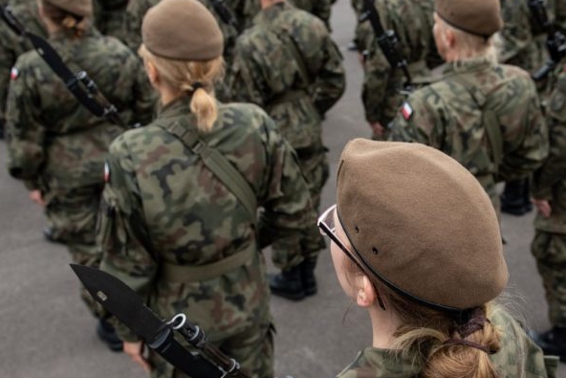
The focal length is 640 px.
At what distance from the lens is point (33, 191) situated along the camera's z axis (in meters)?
4.13

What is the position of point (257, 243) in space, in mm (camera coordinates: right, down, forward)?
(-107, 240, 2841)

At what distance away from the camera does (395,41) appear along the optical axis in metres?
4.59

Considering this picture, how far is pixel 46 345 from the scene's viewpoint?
420 cm

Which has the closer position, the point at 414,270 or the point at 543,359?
the point at 414,270

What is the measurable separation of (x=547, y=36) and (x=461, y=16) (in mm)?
2643

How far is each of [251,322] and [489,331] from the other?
1.58m

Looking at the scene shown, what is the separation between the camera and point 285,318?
429cm

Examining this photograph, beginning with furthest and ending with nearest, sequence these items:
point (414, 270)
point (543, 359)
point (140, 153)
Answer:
point (140, 153), point (543, 359), point (414, 270)

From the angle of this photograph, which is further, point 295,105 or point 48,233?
point 48,233

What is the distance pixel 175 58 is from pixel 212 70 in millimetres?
157

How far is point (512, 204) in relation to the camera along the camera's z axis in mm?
5402

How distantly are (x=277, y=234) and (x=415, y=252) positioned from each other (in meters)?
1.69

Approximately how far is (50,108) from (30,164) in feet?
1.17

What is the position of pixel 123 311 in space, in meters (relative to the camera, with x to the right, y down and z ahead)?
(-0.41, 0.32, 1.71)

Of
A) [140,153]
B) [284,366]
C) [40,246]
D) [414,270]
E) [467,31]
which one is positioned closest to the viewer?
[414,270]

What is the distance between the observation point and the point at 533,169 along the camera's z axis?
3290 mm

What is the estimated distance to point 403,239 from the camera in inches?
46.9

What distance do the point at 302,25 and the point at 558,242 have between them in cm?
214

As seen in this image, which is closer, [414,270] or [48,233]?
[414,270]

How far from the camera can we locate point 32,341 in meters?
4.27

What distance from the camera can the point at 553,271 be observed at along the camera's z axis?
3.56 meters

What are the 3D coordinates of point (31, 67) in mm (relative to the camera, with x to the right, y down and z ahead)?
(-1350, -657, 3647)
